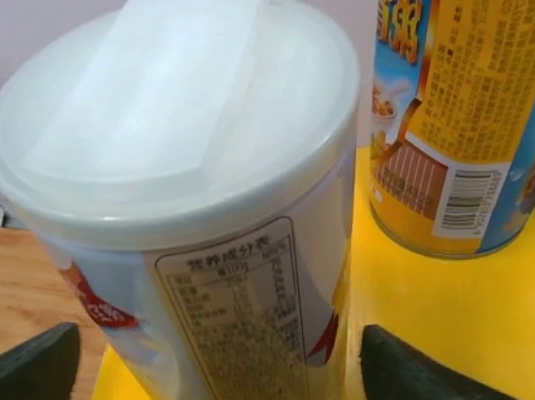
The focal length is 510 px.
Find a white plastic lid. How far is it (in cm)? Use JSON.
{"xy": [189, 111], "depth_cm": 8.2}
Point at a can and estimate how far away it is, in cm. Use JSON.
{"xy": [170, 145], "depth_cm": 7.8}
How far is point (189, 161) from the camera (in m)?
0.075
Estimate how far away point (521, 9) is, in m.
0.119
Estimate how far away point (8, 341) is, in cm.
63.7
